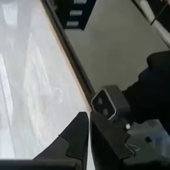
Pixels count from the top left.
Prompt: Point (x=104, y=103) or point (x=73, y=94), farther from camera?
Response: point (x=73, y=94)

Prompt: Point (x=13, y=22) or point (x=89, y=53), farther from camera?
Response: point (x=89, y=53)

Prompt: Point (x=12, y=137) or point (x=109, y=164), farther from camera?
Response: point (x=12, y=137)

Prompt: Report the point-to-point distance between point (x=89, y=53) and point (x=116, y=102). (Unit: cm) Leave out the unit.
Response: 127.6

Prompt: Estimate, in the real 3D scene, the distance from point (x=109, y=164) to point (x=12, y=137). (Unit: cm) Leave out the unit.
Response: 19.4

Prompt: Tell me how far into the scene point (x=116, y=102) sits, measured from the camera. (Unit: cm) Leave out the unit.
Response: 24.5

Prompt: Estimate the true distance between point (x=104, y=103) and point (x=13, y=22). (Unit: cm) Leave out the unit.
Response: 23.7

